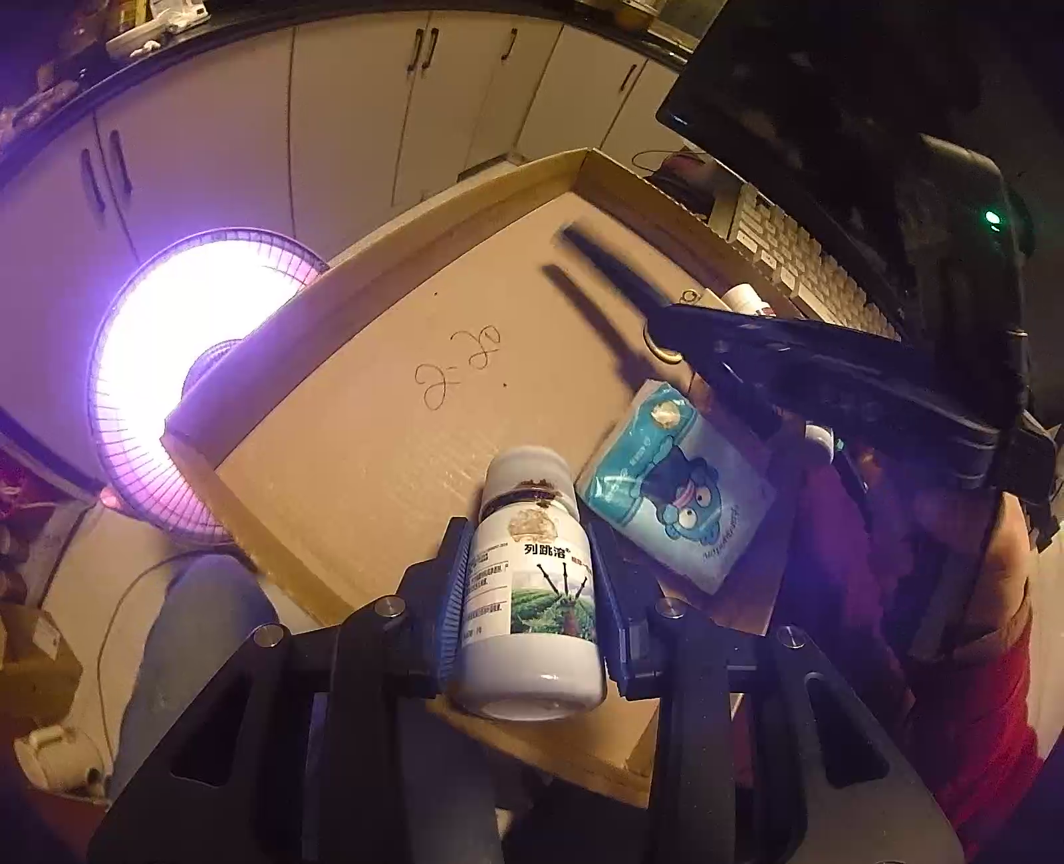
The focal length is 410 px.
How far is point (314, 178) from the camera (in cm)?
73.4
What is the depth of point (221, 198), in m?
0.530
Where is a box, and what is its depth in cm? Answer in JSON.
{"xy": [352, 427], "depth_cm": 14.4}
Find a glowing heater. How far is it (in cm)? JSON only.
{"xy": [208, 289], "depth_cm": 38.5}
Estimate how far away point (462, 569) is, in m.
0.098
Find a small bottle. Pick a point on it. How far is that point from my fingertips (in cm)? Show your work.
Where the fingertips would meet: at (526, 542), depth ≈ 13.1 cm
Small bottle: at (530, 661), depth ≈ 7.7 cm
Ahead = object depth − fingertip depth = 7.7 − 13.1 = -5.4 cm
Right of the fingertips ≈ 0.1 cm
Down from the fingertips ≈ 1.3 cm
Straight-line distance = √(ahead² + right² + down²) = √((-5.4)² + 0.1² + 1.3²) = 5.6 cm
